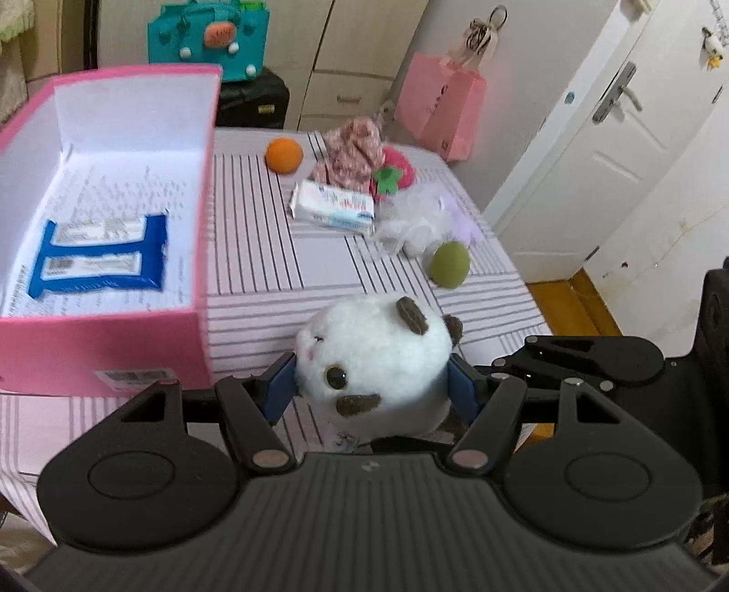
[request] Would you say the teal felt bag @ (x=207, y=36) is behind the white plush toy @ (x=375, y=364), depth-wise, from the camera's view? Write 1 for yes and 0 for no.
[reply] 1
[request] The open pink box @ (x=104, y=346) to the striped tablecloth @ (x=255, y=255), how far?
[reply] Around 17.7 cm.
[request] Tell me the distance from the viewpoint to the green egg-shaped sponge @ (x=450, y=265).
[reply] Around 32.1 cm.
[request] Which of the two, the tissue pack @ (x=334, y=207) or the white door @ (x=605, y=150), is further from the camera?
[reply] The white door.
